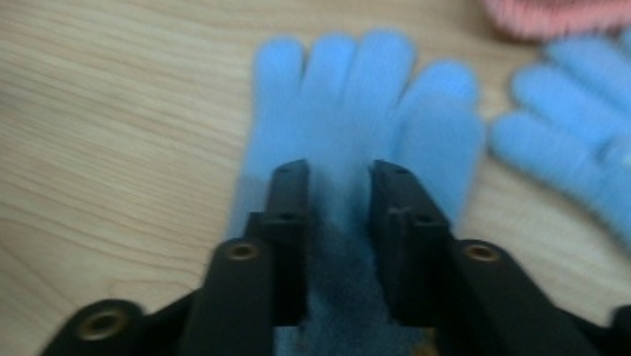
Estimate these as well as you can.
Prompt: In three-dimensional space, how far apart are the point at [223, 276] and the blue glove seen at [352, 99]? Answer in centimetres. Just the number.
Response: 7

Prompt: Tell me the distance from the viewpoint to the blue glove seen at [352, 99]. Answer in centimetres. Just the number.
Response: 11

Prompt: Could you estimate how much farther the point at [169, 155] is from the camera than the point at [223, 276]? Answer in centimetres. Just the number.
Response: 8

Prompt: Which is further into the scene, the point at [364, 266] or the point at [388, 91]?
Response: point at [388, 91]

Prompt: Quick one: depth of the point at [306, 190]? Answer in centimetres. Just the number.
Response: 8

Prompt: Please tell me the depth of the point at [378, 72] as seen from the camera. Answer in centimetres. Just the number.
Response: 11

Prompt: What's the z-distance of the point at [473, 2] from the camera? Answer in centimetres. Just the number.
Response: 15

